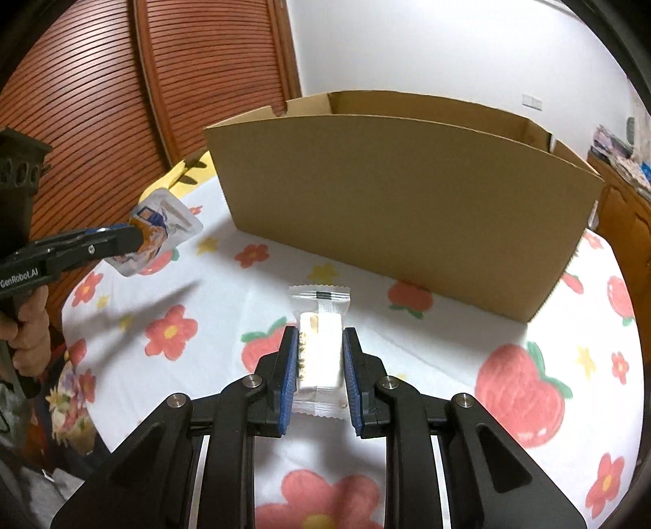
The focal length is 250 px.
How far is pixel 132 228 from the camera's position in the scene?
0.13m

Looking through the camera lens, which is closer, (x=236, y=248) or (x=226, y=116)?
(x=236, y=248)

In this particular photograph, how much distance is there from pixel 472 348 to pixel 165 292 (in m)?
0.27

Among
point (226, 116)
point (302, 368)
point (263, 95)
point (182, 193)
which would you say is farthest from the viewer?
point (263, 95)

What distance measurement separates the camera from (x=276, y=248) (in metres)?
0.24

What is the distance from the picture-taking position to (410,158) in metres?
0.12

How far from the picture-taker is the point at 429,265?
16.2 cm

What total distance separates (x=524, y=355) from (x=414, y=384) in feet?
0.29

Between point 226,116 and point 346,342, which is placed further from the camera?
point 226,116

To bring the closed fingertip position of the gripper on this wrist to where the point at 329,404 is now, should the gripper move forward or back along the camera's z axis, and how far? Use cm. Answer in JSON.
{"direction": "back", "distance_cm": 2.0}

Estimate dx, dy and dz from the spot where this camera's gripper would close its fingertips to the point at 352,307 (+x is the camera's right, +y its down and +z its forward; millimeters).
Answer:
(23, -10, 49)

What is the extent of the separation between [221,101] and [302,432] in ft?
3.41

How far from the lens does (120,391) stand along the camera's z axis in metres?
0.13

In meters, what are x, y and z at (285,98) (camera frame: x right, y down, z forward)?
(-0.167, -0.856, 1.030)

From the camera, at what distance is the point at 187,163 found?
64.0 centimetres

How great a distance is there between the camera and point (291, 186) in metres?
0.18

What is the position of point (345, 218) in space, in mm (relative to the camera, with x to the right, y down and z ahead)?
(19, -37, 175)

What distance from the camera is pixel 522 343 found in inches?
5.12

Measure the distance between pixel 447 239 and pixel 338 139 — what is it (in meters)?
0.09

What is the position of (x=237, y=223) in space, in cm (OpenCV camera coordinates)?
(-9.0, -5.2, 26.4)

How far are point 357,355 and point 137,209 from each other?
160 mm

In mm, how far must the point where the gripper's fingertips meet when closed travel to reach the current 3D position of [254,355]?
57

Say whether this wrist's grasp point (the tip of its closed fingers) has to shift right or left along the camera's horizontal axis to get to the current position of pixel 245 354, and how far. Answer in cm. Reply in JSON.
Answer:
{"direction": "left", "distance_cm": 5.1}

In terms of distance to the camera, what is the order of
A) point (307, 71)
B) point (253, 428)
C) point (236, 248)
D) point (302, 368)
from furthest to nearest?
1. point (307, 71)
2. point (236, 248)
3. point (302, 368)
4. point (253, 428)

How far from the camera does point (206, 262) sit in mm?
238

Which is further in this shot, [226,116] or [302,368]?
[226,116]

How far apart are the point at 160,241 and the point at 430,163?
183 mm
